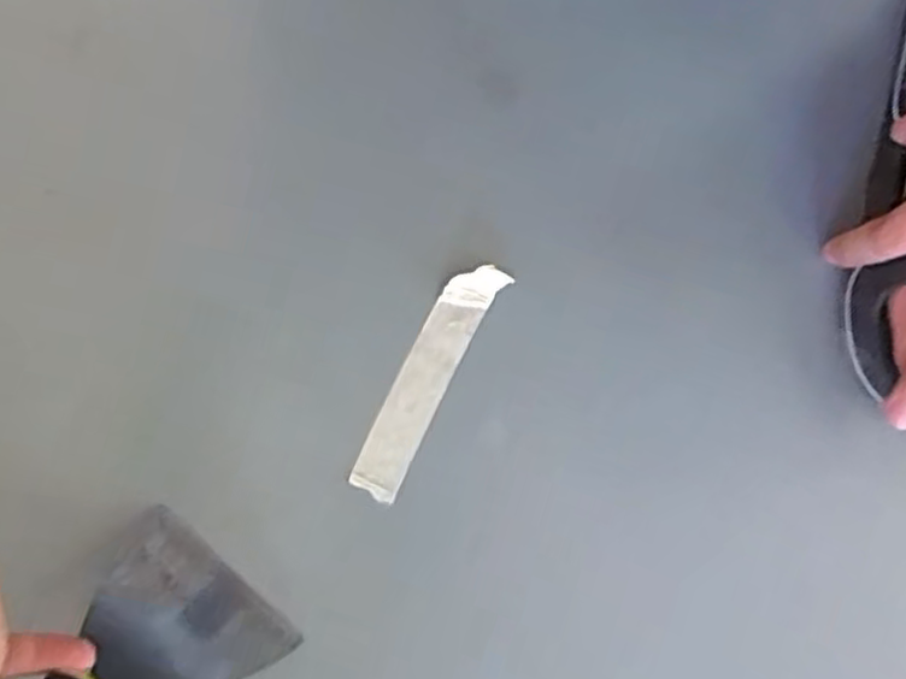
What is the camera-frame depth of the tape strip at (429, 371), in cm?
44.2
